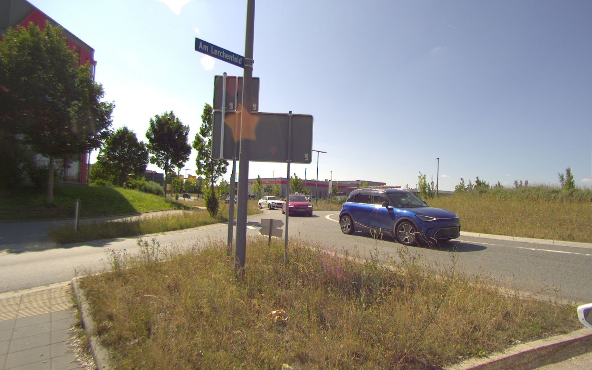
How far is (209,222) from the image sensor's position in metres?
14.1

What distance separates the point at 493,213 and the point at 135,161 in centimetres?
4441

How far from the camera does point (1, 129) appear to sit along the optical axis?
12500 mm

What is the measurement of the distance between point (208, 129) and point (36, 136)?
38.7 ft

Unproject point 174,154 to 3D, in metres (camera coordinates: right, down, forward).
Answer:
(-11.00, -2.80, 26.87)

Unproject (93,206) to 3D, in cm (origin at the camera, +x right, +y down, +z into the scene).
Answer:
(-1064, 94, 1581)

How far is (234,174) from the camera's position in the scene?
4.15 m

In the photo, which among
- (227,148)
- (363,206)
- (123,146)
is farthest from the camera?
(123,146)

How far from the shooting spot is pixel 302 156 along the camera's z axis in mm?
5754

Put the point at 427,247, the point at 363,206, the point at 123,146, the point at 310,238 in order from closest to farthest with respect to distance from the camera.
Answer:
the point at 427,247 < the point at 310,238 < the point at 363,206 < the point at 123,146

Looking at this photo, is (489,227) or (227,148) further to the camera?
(489,227)

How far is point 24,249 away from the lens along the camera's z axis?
24.3ft

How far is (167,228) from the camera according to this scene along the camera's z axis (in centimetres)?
1142

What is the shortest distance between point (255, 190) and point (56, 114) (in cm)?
6271

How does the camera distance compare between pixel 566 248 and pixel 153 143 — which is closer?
pixel 566 248

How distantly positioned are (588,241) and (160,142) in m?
27.2

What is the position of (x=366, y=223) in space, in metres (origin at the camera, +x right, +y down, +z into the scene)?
(2.28, 1.16, 10.13)

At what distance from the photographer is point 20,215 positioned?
12568 millimetres

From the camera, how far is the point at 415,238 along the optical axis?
9535 mm

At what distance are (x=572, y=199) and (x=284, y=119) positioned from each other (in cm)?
1429

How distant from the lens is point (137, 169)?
147ft

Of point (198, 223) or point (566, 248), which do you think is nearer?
point (566, 248)

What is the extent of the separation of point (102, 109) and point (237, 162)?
47.9 feet
